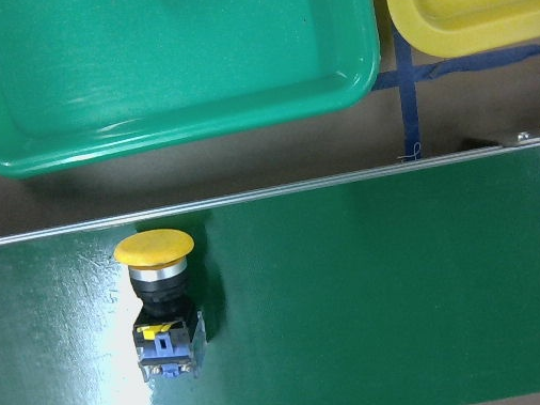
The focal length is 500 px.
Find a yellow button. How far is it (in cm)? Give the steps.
Location: (151, 249)
Opposite edges: (115, 248), (192, 248)
Apparent span = 192 - 115 = 77 px
True span: about 3.8 cm
Depth = focal length * true span / apparent span = 500 * 3.8 / 77 = 24.7 cm
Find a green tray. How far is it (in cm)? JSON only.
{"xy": [69, 81], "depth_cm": 30.7}
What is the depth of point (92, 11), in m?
0.296
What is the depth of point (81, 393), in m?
0.291
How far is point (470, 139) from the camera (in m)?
0.320
